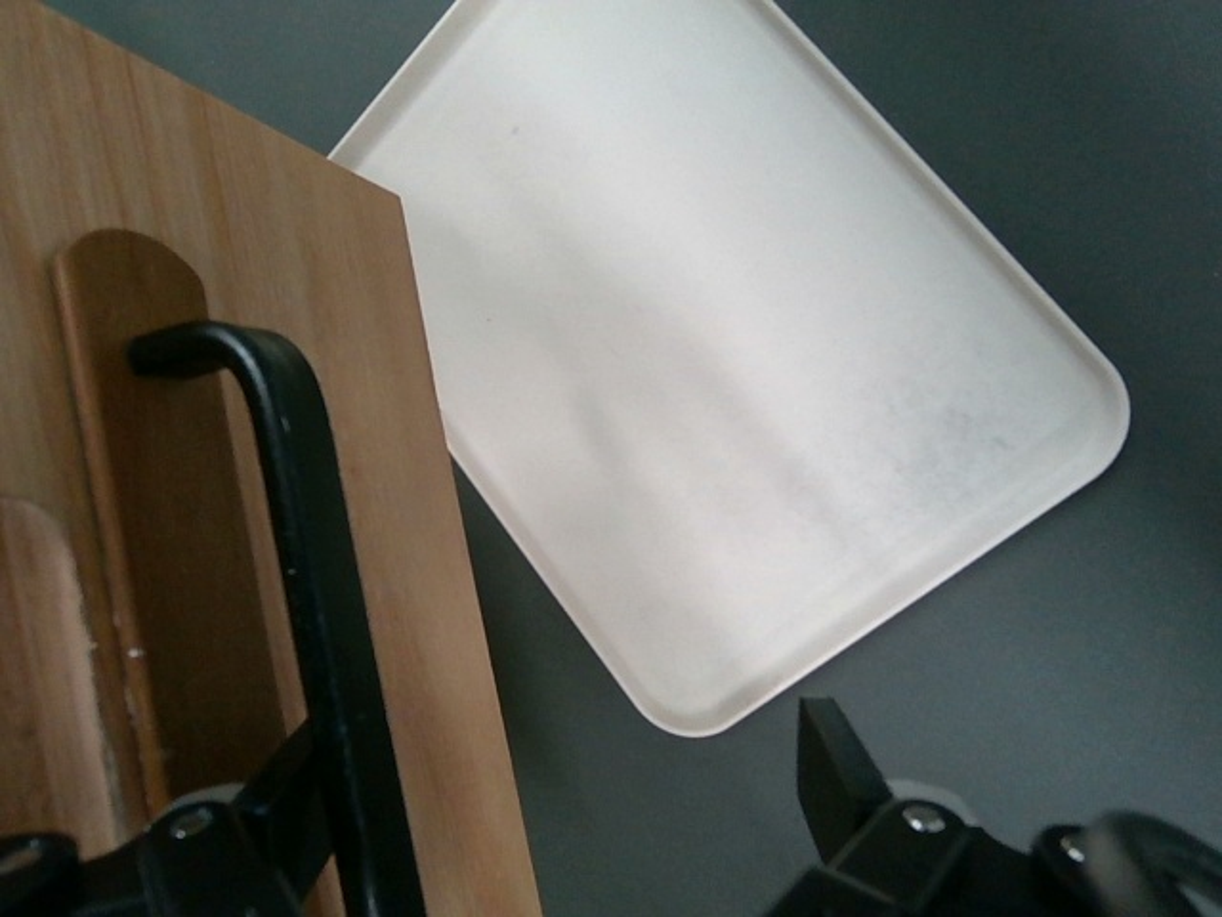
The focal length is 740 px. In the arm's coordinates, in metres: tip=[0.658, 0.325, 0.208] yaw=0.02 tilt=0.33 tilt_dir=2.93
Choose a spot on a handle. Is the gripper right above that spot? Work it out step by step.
Handle: pixel (306, 554)
Spot straight below the gripper: (744, 541)
Error right in the picture ≈ -0.027 m
Error up in the picture ≈ 0.041 m
Picture right, in the arm's axes = (cos(yaw), sin(yaw)) = (cos(0.02), sin(0.02)) = (1.000, 0.020)
Picture up, in the arm's axes = (-sin(yaw), cos(yaw)) = (-0.020, 1.000)
Move = error right × picture right + error up × picture up = -0.027 × (1.000, 0.020) + 0.041 × (-0.020, 1.000) = (-0.028, 0.040) m
New position = tip + move = (0.658, 0.325) + (-0.028, 0.040) = (0.630, 0.365) m
Distance to move = √((-0.028)² + 0.040²) = 0.049 m
Lined up (within 0.02 m)? 0.049 ≥ 0.02, so no
